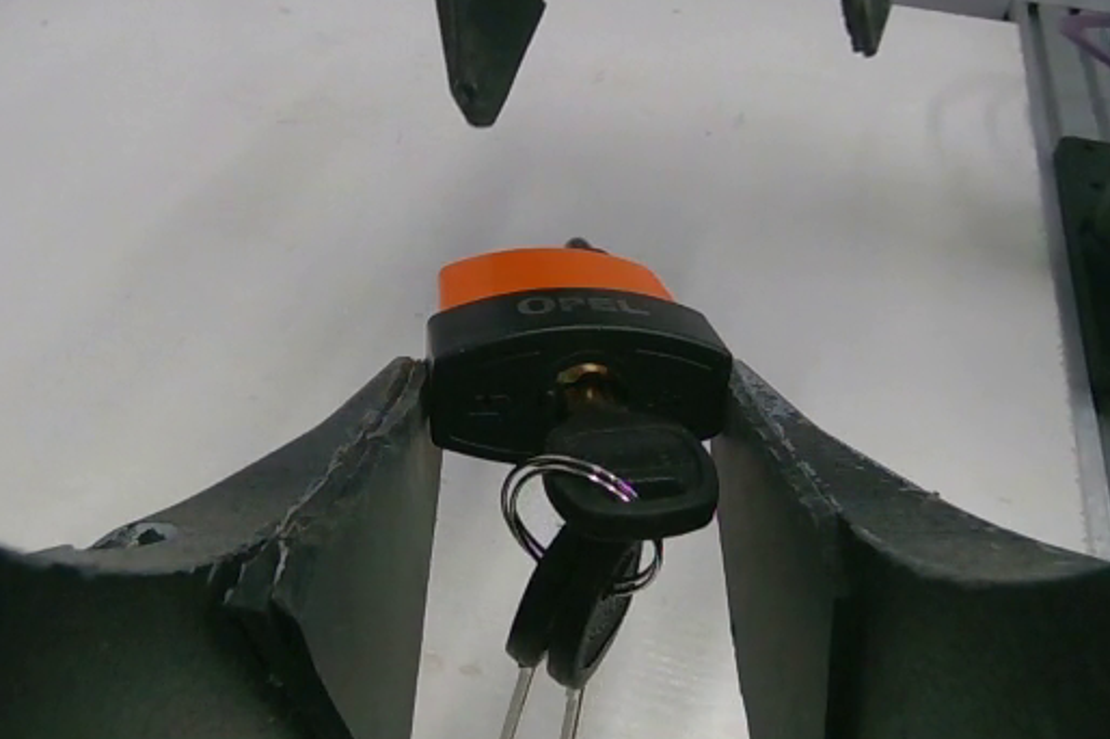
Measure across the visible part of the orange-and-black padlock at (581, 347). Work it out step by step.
Real span: about 4.3 cm
Edges: (430, 367), (713, 331)
Apparent span = sqrt((713 - 430)^2 + (367 - 331)^2) = 285 px
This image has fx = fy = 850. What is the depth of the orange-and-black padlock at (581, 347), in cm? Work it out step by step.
Depth = focal length * real span / apparent span = 850 * 4.3 / 285 = 12.8 cm
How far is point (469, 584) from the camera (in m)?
0.280
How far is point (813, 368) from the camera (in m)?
0.355
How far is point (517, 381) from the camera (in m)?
0.123
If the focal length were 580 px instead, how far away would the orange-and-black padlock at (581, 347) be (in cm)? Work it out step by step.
Depth = focal length * real span / apparent span = 580 * 4.3 / 285 = 8.8 cm
